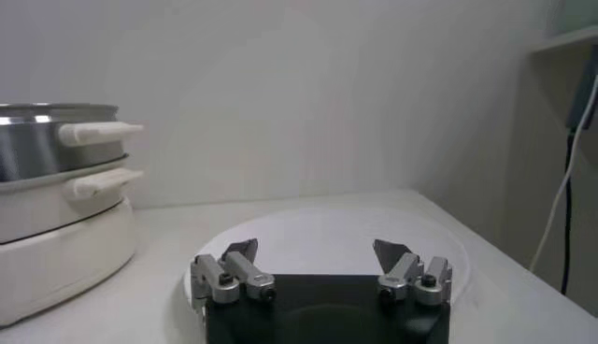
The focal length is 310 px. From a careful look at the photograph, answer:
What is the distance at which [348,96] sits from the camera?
649mm

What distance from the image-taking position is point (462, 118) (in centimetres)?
65.7

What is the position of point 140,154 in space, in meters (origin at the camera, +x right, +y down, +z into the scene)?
(-0.363, -0.042, 0.682)

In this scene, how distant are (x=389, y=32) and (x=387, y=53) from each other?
0.136 feet

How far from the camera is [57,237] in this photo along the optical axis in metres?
0.332

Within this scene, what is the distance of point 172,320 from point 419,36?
64.5 centimetres

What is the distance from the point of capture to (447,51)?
626 mm

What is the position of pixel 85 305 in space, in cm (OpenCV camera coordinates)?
(-24.8, 15.1, 34.7)

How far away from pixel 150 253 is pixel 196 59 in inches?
15.76

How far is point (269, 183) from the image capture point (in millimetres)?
693

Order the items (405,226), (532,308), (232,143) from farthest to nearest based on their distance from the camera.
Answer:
(232,143) → (405,226) → (532,308)

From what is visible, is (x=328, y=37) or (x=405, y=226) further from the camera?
(x=328, y=37)

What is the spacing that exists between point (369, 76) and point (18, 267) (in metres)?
0.618

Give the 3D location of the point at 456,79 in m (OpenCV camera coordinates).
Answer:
(0.323, -0.196, 0.638)

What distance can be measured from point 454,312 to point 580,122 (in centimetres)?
36.7

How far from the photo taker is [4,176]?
29.2 centimetres

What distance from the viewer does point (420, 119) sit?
658 mm

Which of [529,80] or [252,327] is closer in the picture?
[252,327]

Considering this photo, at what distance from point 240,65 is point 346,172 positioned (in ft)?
1.055

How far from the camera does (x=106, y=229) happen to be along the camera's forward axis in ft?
1.268

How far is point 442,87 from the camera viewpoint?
0.642 m

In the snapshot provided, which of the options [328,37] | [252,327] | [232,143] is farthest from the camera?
[232,143]
